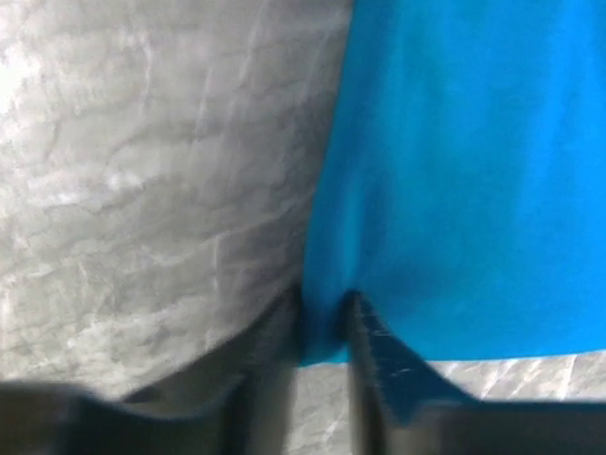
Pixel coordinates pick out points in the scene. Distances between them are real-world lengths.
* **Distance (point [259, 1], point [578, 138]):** 96 millimetres.
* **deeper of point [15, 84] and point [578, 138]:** Point [578, 138].
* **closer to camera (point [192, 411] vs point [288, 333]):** Point [192, 411].
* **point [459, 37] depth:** 119 millimetres.
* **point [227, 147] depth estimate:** 122 millimetres.
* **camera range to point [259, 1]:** 108 millimetres.
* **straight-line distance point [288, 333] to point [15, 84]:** 76 millimetres.
